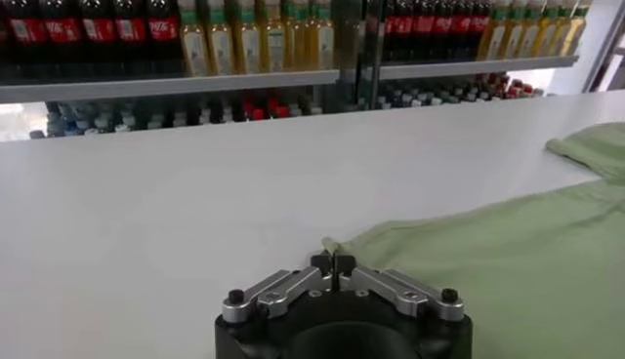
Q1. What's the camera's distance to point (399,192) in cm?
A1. About 31.0 centimetres

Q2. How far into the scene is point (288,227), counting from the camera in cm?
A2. About 26.4 centimetres

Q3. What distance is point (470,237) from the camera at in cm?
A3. About 25.8 centimetres

